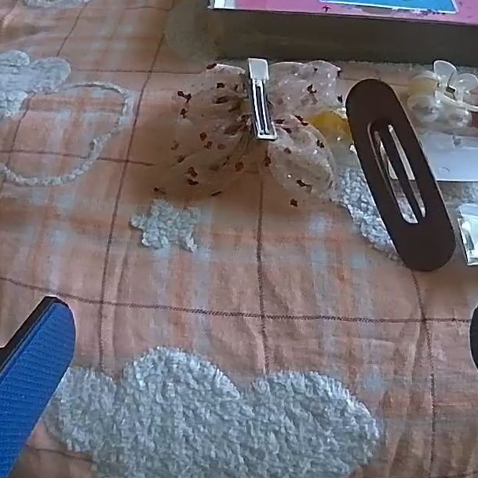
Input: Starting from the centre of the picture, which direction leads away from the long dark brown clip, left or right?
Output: left
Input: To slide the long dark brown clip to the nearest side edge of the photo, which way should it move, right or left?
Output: right
